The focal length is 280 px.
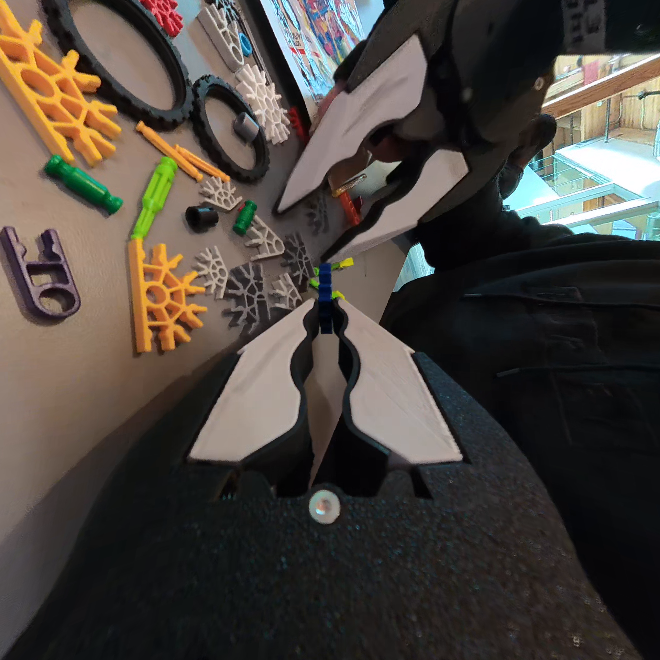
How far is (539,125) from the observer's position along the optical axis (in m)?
1.60

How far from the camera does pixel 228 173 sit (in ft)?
0.43

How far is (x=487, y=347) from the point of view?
10.23 inches

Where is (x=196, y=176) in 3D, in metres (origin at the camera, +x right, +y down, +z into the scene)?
(-0.056, -0.064, 0.116)

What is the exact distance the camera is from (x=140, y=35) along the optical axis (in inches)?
4.17

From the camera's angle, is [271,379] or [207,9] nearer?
[271,379]

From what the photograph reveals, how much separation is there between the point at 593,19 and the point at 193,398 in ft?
0.70

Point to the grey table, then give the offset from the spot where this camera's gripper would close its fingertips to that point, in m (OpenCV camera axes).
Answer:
(71, 375), offset (-0.072, 0.028, -0.074)

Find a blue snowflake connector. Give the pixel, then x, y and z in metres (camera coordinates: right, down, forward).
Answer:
(326,285), at (-0.002, -0.022, 0.135)

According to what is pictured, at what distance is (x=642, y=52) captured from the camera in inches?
4.16

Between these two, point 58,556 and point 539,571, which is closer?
point 539,571

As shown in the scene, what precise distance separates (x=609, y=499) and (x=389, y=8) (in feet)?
0.97

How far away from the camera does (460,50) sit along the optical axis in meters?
0.13

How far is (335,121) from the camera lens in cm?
13.7

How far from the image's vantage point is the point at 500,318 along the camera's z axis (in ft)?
0.92

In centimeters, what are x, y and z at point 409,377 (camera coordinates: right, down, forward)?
(2.4, 1.5, 8.5)

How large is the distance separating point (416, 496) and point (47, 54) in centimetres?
15.7

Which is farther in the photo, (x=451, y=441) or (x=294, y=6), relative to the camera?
(x=294, y=6)

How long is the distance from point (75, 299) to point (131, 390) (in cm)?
3.1
